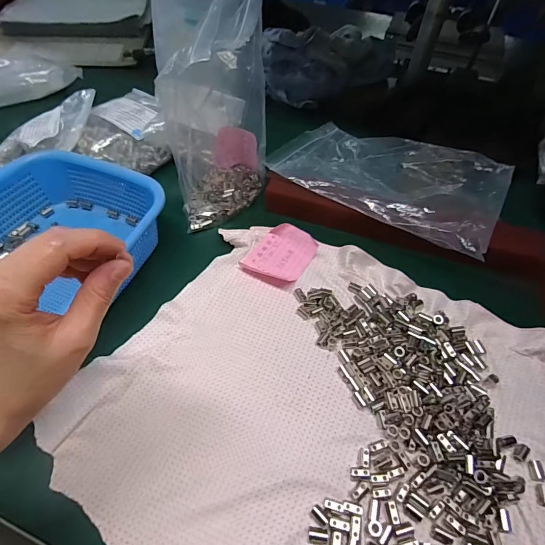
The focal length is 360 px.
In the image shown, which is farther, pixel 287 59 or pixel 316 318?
pixel 287 59

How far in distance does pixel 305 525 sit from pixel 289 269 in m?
0.252

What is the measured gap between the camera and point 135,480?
0.966ft

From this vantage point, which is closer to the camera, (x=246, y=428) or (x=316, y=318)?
(x=246, y=428)

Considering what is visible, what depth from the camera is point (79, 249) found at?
0.600 ft

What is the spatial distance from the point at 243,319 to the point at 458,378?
8.71 inches

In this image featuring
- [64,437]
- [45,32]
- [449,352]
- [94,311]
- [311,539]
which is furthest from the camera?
[45,32]

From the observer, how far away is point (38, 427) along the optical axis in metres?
0.317

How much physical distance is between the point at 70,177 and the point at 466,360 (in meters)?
0.514

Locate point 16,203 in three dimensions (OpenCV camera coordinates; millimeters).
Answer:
(-315, -86, 443)

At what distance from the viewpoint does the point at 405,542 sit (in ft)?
0.909

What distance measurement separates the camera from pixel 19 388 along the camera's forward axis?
18.1cm

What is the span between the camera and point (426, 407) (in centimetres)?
33.2

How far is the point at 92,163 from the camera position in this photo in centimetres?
44.1

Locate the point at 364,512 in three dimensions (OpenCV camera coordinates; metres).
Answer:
(0.073, 0.189, 0.286)

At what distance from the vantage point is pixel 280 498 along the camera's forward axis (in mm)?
291

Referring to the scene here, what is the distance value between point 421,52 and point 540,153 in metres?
0.243

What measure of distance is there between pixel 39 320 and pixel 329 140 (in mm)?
490

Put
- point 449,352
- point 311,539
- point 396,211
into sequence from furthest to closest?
point 396,211, point 449,352, point 311,539

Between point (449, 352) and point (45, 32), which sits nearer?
point (449, 352)

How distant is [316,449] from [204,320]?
16.8cm

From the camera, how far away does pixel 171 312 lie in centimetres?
39.0

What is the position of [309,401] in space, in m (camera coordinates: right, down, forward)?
(0.035, 0.122, 0.343)
